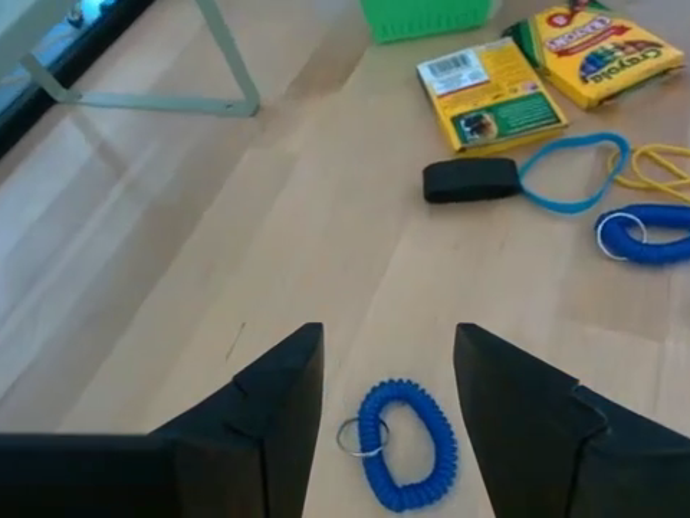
> Tell me how far into the scene the spot at pixel (516, 392) sits, measured from the camera. Give it in inches. Roughly is fine.
3 in
> Does the spot at pixel (345, 462) lie farther from the camera than the spot at pixel (545, 215)?
No
> Estimate the camera's range to the spot at pixel (117, 76). Give it in inches. Roughly is fine.
18 in
